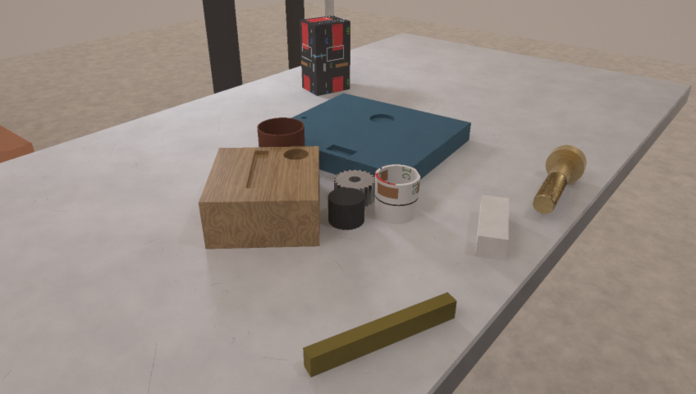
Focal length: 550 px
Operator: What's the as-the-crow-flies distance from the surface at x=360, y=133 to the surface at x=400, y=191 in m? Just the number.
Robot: 0.16
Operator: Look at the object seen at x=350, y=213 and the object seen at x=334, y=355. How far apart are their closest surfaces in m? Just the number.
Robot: 0.13
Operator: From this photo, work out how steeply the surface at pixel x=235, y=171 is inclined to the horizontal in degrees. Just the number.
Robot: 0
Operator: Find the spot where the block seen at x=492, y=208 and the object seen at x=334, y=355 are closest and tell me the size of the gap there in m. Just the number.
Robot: 0.07
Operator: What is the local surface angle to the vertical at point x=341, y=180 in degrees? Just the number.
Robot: 89
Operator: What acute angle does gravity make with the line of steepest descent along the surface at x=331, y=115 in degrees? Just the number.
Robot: 90
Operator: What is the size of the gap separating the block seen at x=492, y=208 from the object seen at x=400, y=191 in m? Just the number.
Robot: 0.06
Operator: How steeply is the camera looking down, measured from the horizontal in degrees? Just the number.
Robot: 30
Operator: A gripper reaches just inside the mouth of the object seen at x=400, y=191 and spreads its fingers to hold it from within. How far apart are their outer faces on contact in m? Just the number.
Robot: 0.04
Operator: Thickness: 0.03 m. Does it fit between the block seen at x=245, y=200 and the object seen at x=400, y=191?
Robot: yes
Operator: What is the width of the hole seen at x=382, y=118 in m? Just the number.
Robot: 0.03
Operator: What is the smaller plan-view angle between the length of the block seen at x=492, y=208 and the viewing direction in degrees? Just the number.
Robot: 14
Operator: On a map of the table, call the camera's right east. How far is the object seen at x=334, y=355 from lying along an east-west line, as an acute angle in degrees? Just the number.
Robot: 29
